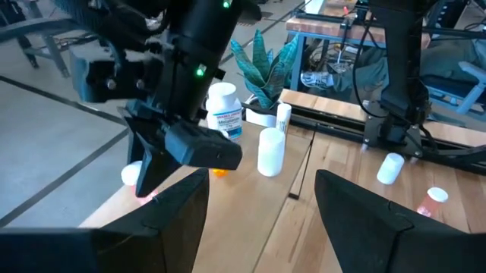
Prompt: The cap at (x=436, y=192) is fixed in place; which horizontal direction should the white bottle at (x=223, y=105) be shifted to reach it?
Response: Right.

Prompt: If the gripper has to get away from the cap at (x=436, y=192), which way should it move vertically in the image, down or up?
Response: Up.

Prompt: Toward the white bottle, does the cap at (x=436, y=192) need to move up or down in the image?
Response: Up.

